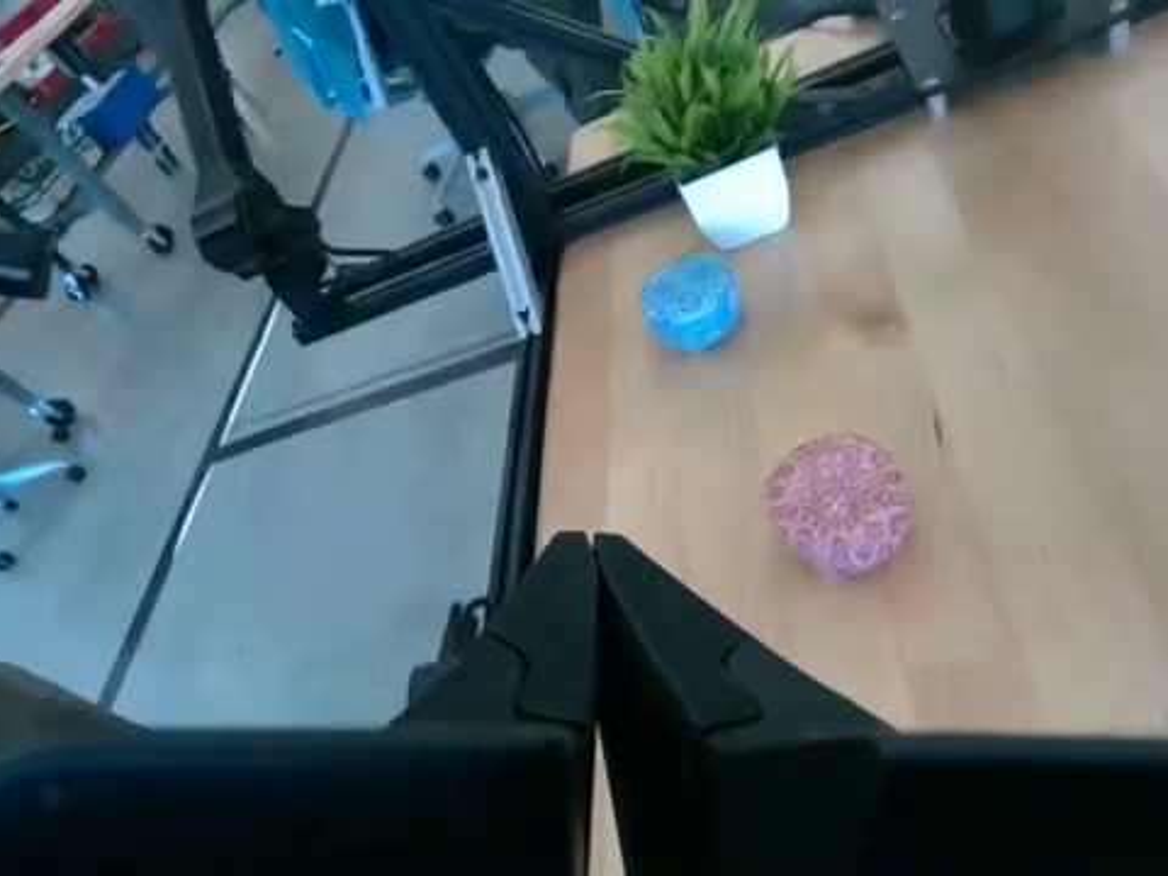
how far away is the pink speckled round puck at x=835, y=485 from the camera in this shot 365 mm
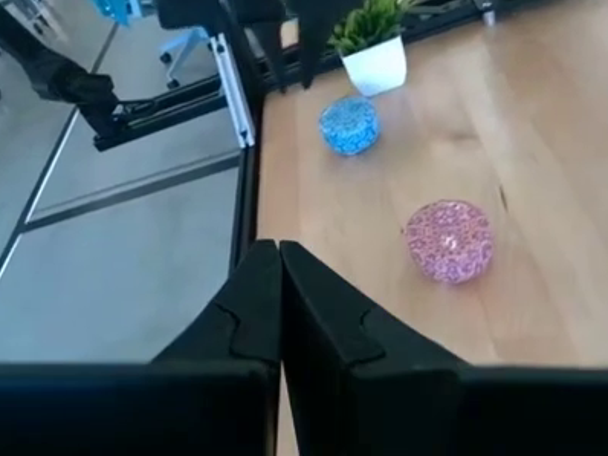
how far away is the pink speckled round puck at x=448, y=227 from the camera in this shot 383 mm
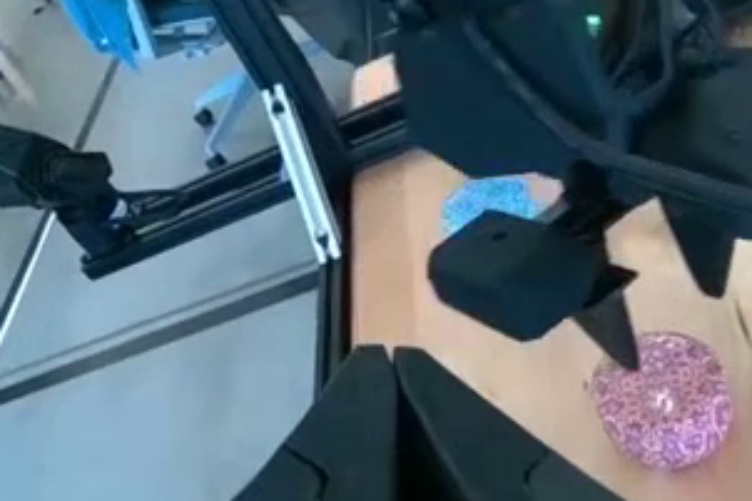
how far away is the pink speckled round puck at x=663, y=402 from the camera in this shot 379 mm
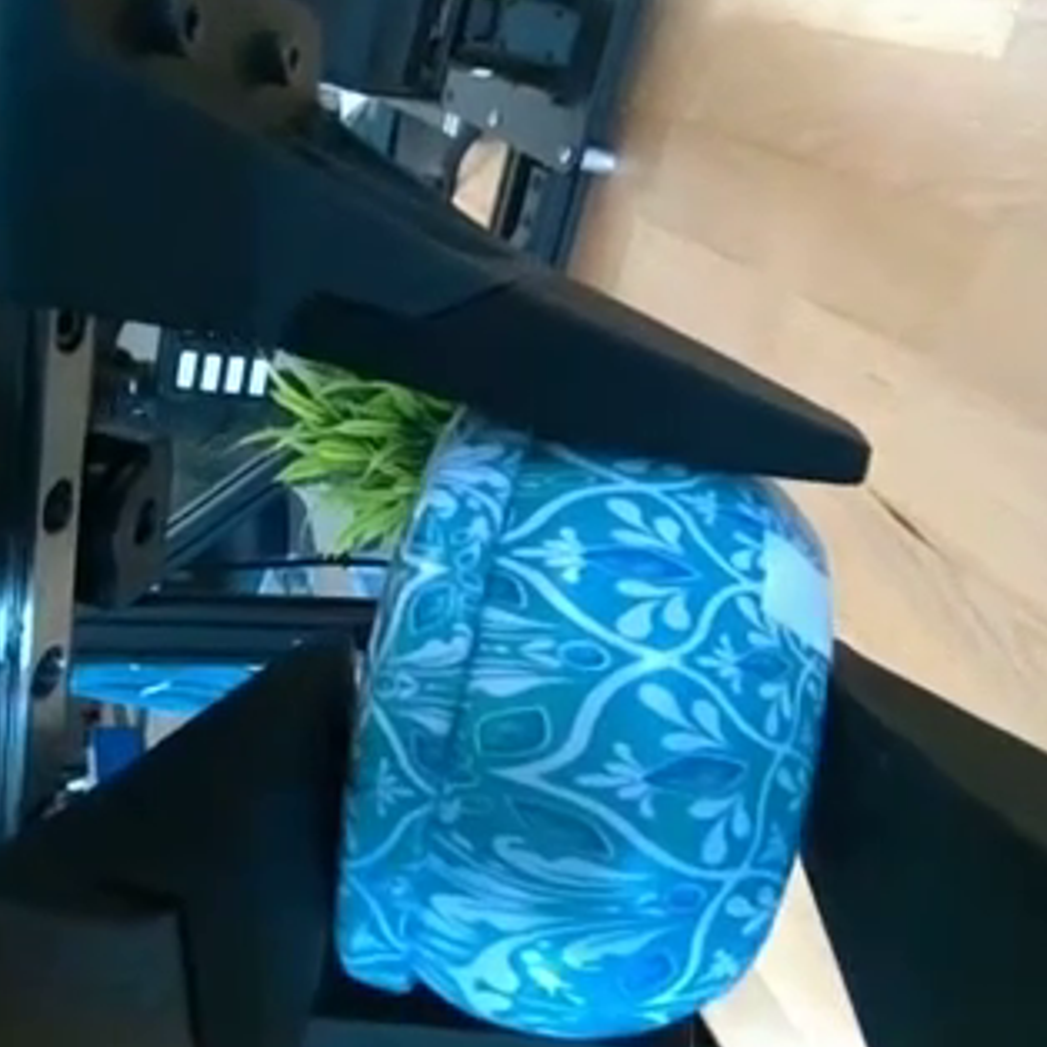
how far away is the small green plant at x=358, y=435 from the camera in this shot 506 mm
